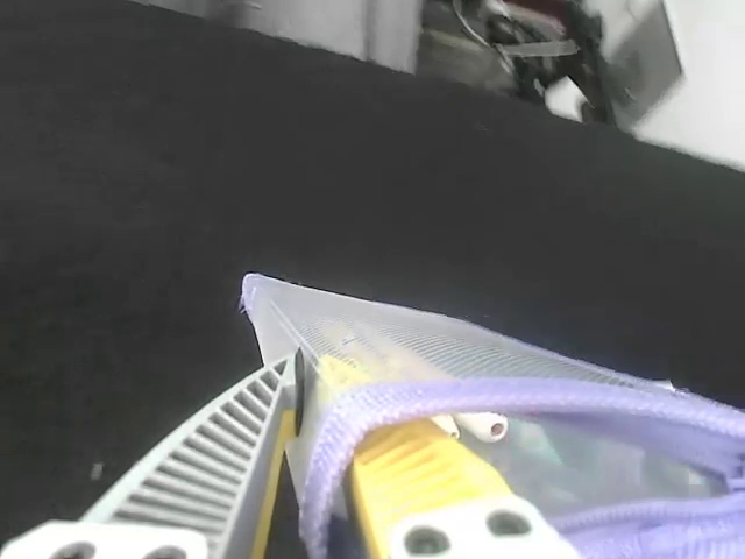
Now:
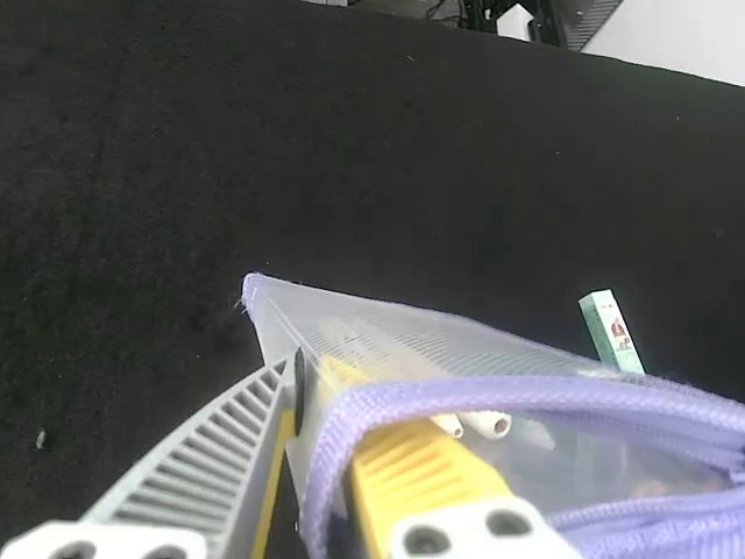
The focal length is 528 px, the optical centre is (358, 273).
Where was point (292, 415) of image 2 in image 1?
moved
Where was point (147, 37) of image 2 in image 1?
[231, 87]
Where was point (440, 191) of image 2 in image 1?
[497, 262]
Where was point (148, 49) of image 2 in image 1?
[231, 98]
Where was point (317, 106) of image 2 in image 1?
[384, 167]
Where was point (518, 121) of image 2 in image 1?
[578, 202]
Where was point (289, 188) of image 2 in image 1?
[350, 243]
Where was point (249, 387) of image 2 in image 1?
on the gripper
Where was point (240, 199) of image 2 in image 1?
[302, 249]
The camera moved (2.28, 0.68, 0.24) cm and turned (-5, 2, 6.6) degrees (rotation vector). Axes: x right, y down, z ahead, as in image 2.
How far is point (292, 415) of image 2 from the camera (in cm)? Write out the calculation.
Same point in image 1: it moved, so can't triangulate
Depth by eye ≈ 12.3 cm
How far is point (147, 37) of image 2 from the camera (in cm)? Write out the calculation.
Same point in image 1: (231, 87)
Lens distortion: small
With the camera's turn undone = (231, 87) rotated by (5, -2, -6.6) degrees = (182, 49)
Disparity in x = 182 - 147 = 35 px
Pixels from centre = 182 - 358 = -176 px
Depth = (focal length × move right - pixels from centre × move ahead) / disparity = (528 × 2.28 - (-176) × 0.24) / 35 = (1203.84 - (-42.24)) / 35 = 1246.08 / 35 = 35.6 cm
